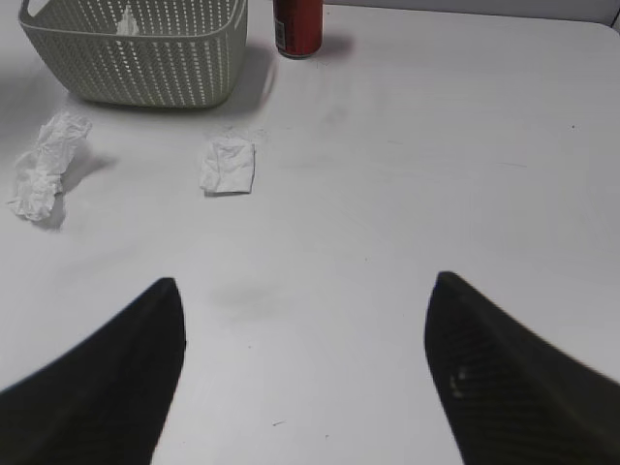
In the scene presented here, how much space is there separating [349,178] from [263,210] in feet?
0.279

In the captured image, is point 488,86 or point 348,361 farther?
point 488,86

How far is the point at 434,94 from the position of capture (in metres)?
0.516

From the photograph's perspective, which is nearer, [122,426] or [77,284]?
[122,426]

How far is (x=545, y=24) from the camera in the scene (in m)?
0.605

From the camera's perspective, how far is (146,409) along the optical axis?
96 millimetres

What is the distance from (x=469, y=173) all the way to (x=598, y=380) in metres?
0.384

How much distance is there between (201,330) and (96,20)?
410mm

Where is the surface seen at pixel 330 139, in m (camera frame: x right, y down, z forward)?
(0.018, -0.074, 0.470)

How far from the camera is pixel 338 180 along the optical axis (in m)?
0.434

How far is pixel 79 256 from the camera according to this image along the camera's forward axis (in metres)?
0.382

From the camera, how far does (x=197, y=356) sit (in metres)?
0.328

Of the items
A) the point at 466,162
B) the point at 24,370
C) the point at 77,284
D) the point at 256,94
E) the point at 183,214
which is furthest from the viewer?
the point at 256,94

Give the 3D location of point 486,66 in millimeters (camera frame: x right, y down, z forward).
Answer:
(200, -170, 549)

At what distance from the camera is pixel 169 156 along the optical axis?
456 mm

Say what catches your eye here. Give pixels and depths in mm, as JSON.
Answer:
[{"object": "basket", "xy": [137, 68], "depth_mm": 447}, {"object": "can", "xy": [297, 27], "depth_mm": 539}]

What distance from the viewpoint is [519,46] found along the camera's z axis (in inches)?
22.58

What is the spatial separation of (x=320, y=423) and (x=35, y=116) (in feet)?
1.379
